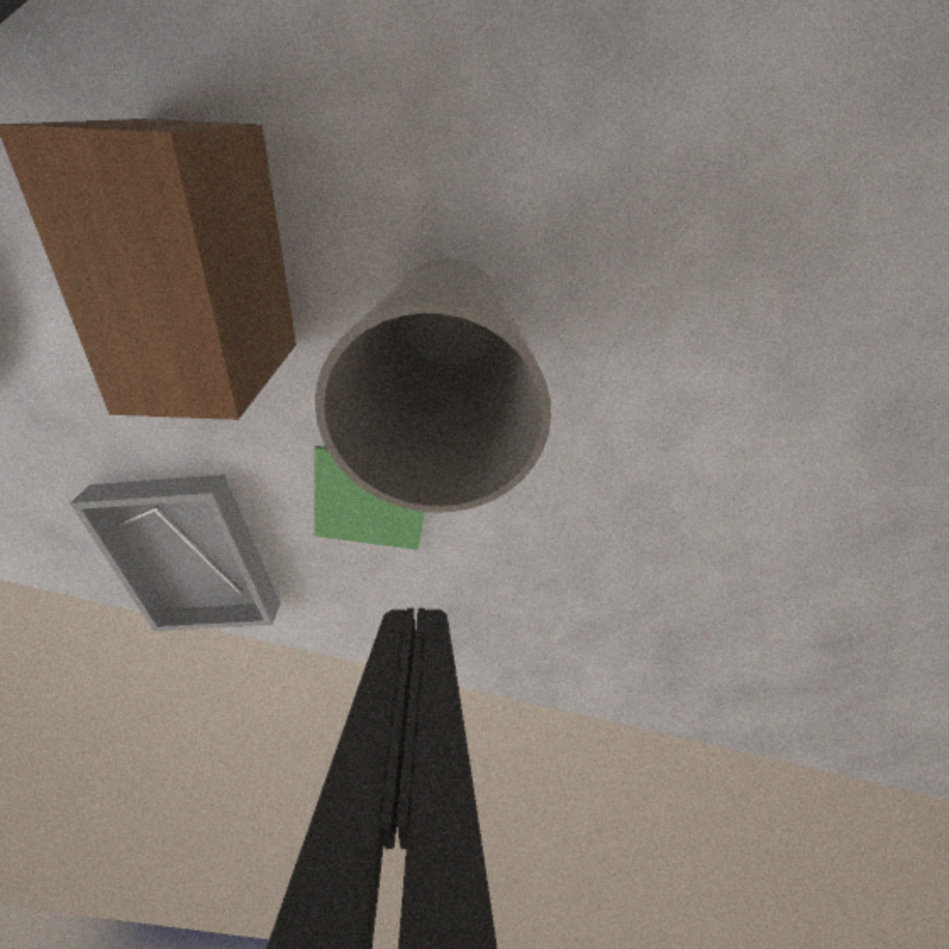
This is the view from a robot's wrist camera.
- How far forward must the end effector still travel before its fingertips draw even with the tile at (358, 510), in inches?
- Approximately 7.9in.
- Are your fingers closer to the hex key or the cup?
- The closer one is the cup.
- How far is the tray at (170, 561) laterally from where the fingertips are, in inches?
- Estimate: 7.5in left.
